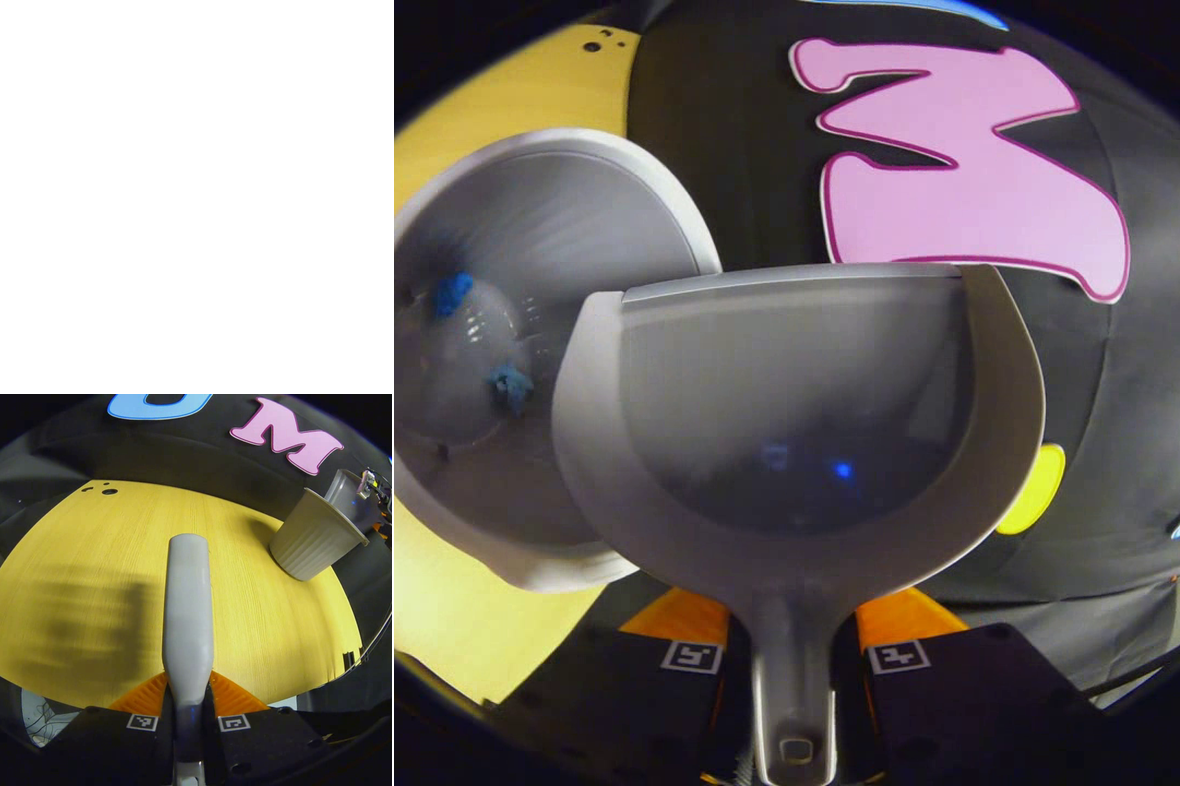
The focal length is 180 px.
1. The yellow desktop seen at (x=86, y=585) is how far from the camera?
about 9.9 inches
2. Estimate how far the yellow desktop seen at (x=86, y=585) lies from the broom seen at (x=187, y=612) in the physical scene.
about 8.8 inches
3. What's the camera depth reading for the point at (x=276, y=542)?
about 17.3 inches
